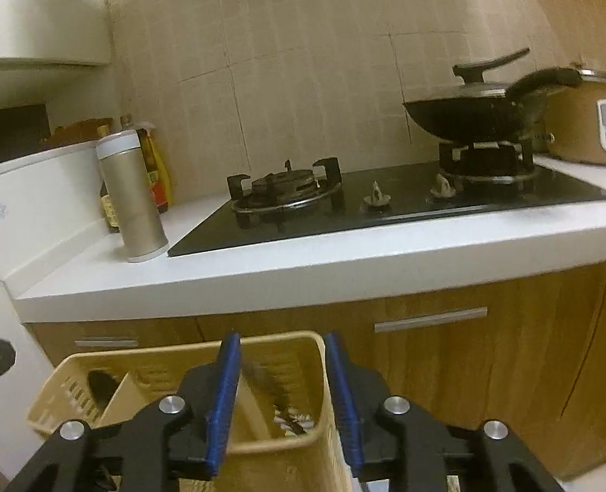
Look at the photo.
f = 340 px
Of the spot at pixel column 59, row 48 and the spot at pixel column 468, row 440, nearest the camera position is the spot at pixel column 468, row 440.
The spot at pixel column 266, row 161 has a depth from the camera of 90.8 cm.
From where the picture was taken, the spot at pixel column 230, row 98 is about 85.0 cm away.
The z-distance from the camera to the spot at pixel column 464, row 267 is 33.3 cm.
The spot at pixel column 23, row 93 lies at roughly 65.6 cm from the camera.
